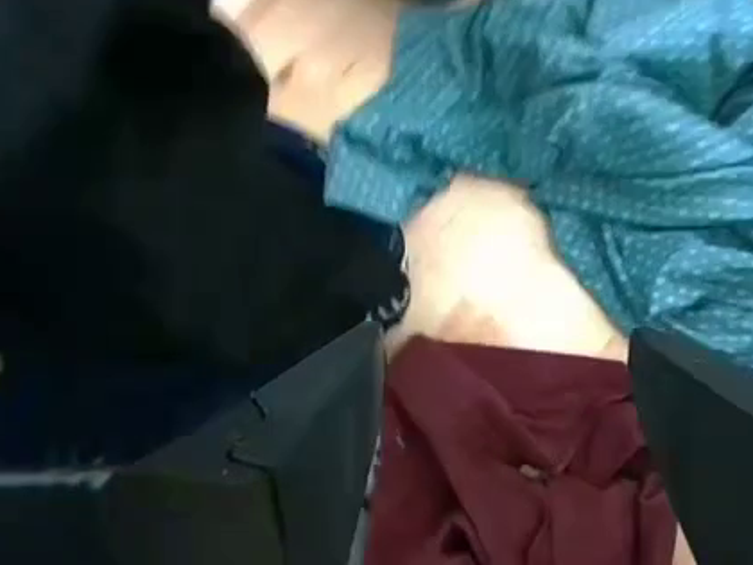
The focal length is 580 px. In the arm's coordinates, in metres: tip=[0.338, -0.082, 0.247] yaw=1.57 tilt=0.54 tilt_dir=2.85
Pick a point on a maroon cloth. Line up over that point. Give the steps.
Maroon cloth: at (504, 460)
Going straight down, the gripper lands at: (407, 347)
Gap right in the picture ≈ 0.056 m
Gap up in the picture ≈ -0.064 m
Picture right, in the arm's axes = (cos(yaw), sin(yaw)) = (cos(1.57), sin(1.57)) = (0.001, 1.000)
Picture up, in the arm's axes = (-sin(yaw), cos(yaw)) = (-1.000, 0.001)
Move = gap right * picture right + gap up * picture up = 0.056 * (0.001, 1.000) + (-0.064) * (-1.000, 0.001) = (0.064, 0.056) m
Goal = tip + move = (0.338, -0.082) + (0.064, 0.056) = (0.402, -0.026) m
Distance to move = sqrt(0.064^2 + 0.056^2) = 0.085 m
Already lined up (within 0.02 m)? 0.085 >= 0.02, so no
